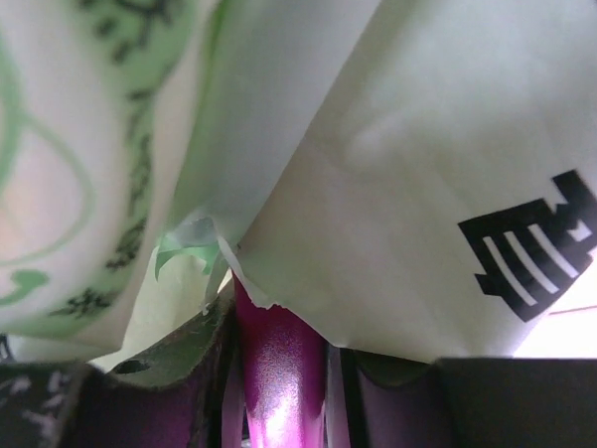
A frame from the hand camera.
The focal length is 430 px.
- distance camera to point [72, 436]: 33 millimeters
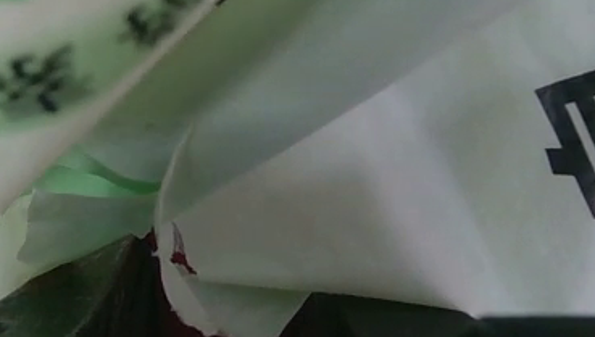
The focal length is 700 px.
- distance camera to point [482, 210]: 103 millimeters
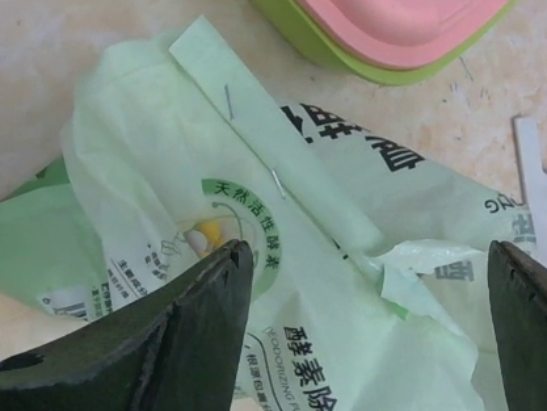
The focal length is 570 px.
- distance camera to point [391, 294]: 210 millimeters
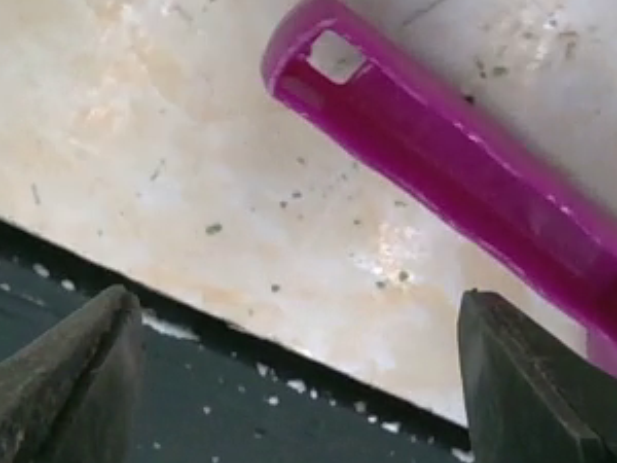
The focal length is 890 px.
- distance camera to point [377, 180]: 223 millimeters
